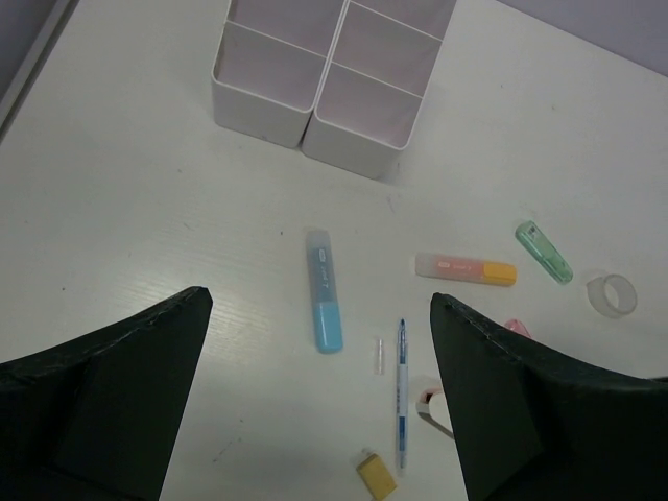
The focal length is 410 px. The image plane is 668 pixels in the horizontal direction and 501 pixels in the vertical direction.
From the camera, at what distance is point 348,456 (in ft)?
1.215

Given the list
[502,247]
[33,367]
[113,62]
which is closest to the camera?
[33,367]

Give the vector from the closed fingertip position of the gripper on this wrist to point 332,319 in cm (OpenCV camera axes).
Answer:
(0.5, 4.5, 23.3)

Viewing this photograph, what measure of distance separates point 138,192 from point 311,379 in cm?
23.8

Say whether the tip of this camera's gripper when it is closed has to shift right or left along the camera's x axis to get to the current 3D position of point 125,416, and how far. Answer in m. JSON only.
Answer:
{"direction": "left", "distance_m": 0.041}

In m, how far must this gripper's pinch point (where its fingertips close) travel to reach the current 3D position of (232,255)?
0.257

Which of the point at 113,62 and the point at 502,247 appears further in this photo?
the point at 502,247

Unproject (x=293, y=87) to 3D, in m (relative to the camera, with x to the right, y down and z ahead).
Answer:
(-0.039, -0.160, 0.392)

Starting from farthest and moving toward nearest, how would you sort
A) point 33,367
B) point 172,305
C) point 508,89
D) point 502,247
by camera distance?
point 508,89, point 502,247, point 172,305, point 33,367

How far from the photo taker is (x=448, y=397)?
0.125m

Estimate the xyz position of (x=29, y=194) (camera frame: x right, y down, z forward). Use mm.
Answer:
(-268, -52, 357)

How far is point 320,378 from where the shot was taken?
0.382 meters

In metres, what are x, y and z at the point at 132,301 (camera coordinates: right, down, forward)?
(-0.177, 0.041, 0.357)

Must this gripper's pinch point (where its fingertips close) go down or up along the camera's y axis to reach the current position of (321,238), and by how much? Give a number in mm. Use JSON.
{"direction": "up", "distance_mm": 32}

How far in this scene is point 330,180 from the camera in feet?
1.430

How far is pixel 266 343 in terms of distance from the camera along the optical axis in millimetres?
377

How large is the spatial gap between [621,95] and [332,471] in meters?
0.645

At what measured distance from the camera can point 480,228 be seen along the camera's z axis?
0.470 meters

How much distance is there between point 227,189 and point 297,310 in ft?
0.453

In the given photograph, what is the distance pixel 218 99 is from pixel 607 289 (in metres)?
0.482

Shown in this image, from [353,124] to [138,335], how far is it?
0.376m

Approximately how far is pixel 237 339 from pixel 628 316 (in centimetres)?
46.4

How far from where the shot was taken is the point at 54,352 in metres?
0.087

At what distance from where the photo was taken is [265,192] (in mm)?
414

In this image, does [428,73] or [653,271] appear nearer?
[428,73]

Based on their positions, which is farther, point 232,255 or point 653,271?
point 653,271

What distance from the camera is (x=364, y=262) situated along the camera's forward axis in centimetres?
42.2
